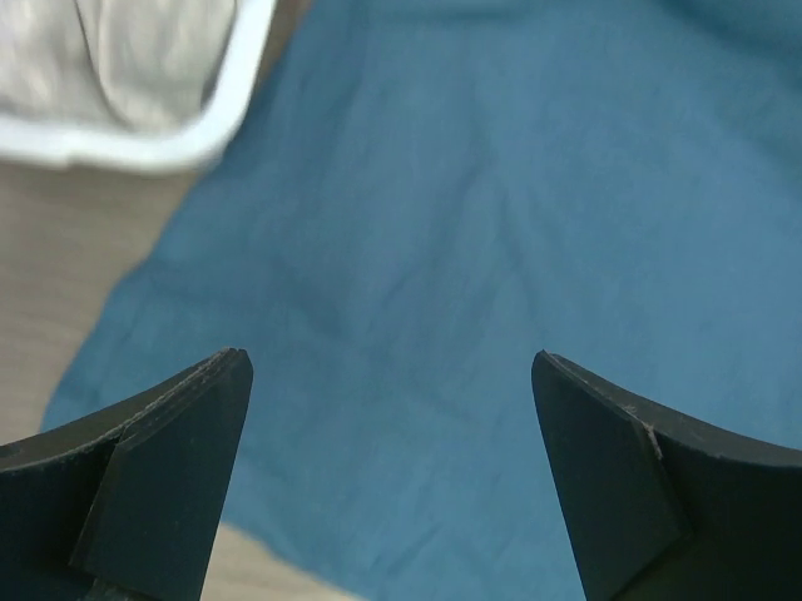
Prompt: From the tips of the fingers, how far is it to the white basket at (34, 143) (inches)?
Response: 6.3 inches

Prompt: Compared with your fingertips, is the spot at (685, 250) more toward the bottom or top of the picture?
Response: top

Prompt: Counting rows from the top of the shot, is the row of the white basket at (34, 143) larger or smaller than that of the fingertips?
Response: smaller

